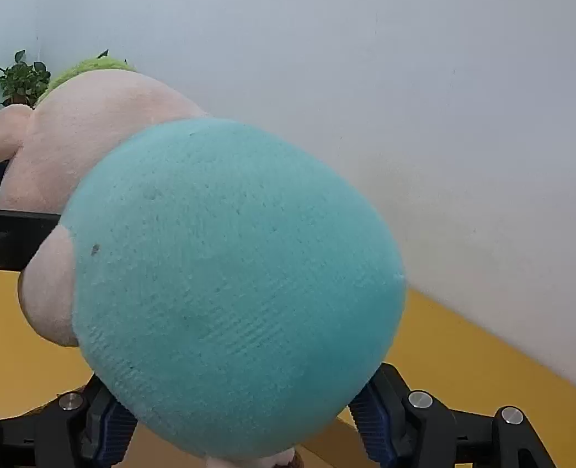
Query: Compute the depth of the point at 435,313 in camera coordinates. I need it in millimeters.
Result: 672 mm
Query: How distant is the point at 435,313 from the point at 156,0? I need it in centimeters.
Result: 122 cm
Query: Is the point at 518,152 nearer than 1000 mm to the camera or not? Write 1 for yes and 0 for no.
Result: 1
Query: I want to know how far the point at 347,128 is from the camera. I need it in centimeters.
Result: 71 cm
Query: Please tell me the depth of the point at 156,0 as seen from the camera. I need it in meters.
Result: 0.87 m
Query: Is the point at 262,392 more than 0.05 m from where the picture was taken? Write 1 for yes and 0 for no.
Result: 1
